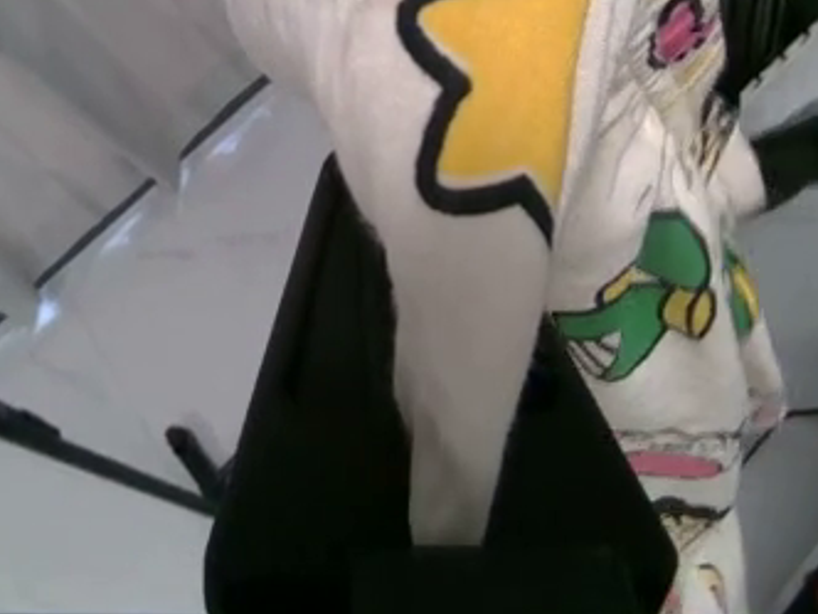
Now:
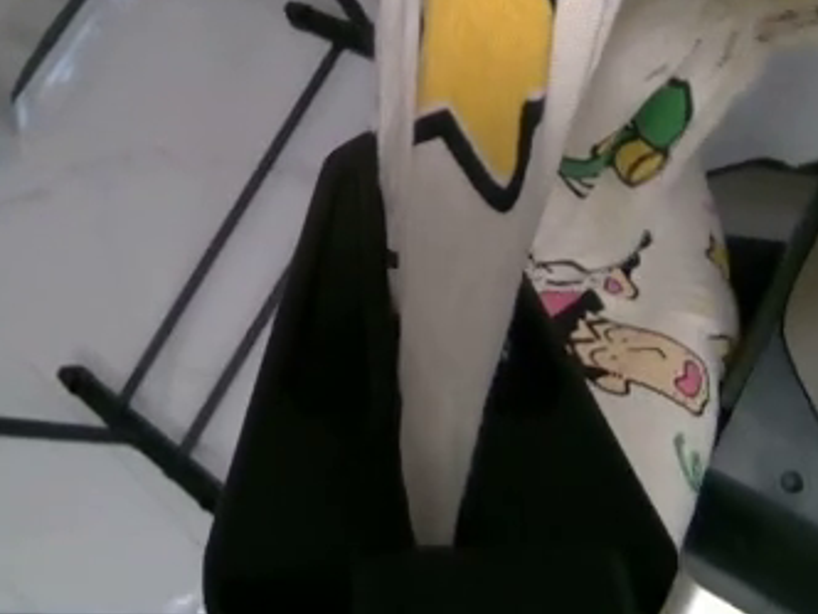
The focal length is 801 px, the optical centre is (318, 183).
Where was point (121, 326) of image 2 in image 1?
[235, 401]
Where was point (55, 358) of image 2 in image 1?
[166, 416]
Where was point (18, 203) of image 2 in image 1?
[162, 257]
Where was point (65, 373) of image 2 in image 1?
[173, 433]
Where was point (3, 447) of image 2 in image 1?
[96, 488]
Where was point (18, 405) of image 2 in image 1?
[123, 452]
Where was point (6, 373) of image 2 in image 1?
[114, 416]
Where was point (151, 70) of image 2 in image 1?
[315, 163]
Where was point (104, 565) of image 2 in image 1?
out of view
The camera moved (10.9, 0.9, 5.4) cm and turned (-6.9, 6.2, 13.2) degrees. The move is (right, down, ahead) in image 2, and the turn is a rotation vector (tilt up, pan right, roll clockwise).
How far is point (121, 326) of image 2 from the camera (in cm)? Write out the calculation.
In image 1: (235, 401)
Lens distortion: small
Corrected for the turn = (235, 401) rotated by (6.9, -6.2, -13.2) degrees = (191, 326)
Disparity in x = 191 - 121 = 70 px
Pixels from centre = 191 - 318 = -127 px
Depth = (focal length * move right - pixels from centre * move ahead) / disparity = (801 * 10.9 - (-127) * 5.4) / 70 = (8730.9 - (-685.8)) / 70 = 9416.7 / 70 = 134.5 cm
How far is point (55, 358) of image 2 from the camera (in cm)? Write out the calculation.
In image 1: (166, 416)
Lens distortion: small
Corrected for the turn = (166, 416) rotated by (6.9, -6.2, -13.2) degrees = (127, 357)
Disparity in x = 127 - 55 = 72 px
Pixels from centre = 127 - 318 = -191 px
Depth = (focal length * move right - pixels from centre * move ahead) / disparity = (801 * 10.9 - (-191) * 5.4) / 72 = (8730.9 - (-1031.4)) / 72 = 9762.3 / 72 = 135.6 cm
